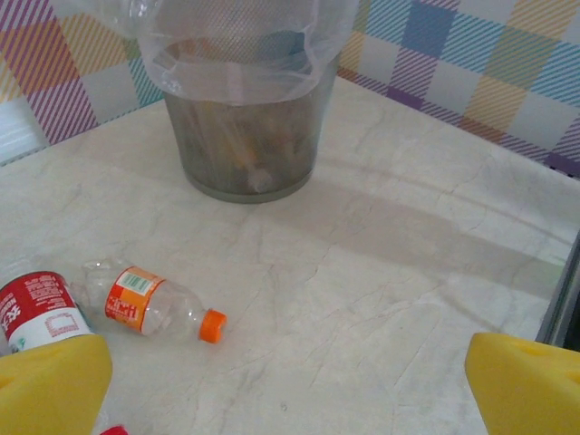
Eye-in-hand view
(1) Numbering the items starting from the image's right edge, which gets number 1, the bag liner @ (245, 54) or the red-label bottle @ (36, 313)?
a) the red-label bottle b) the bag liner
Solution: b
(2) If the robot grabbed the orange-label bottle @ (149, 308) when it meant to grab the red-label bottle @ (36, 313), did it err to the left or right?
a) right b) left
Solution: a
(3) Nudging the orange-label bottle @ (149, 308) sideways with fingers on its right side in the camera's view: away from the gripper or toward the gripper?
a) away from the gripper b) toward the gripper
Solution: a
